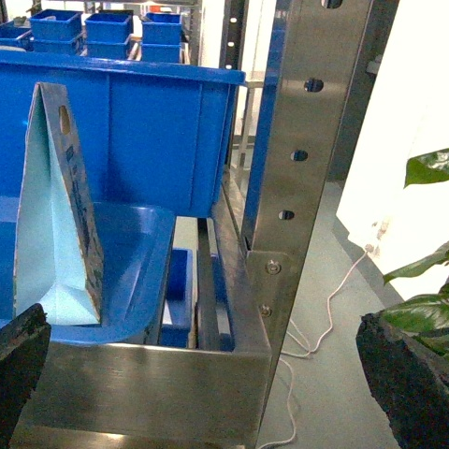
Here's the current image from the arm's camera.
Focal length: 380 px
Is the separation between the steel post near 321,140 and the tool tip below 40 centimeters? Yes
